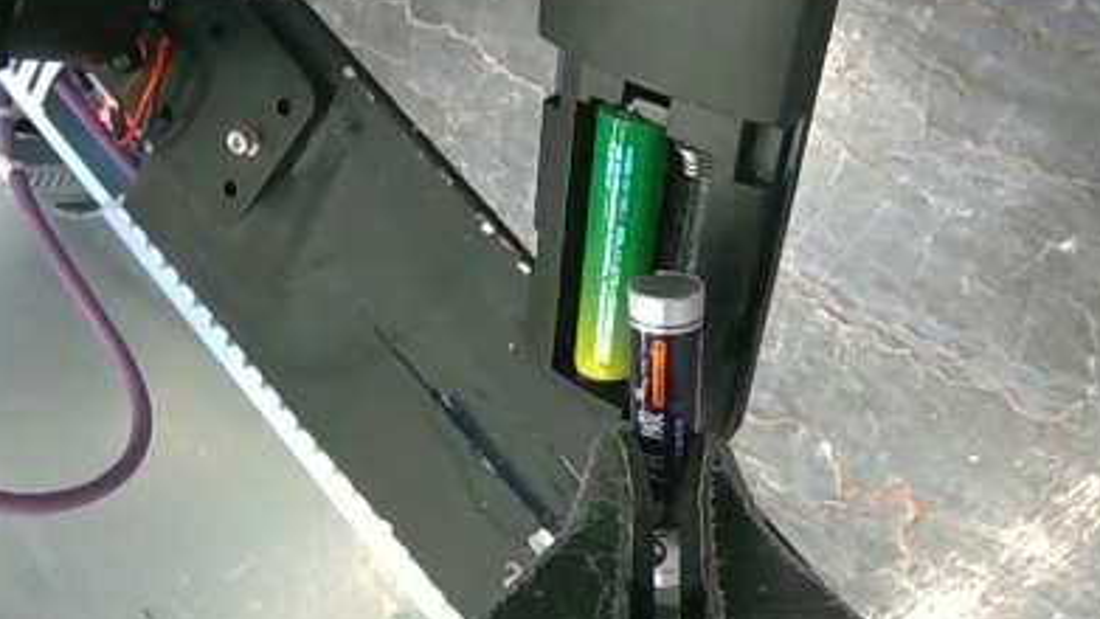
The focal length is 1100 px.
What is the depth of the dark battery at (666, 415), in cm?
13.9
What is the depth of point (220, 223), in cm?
41.0
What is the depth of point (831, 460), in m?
0.33
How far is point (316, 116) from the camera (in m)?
0.38
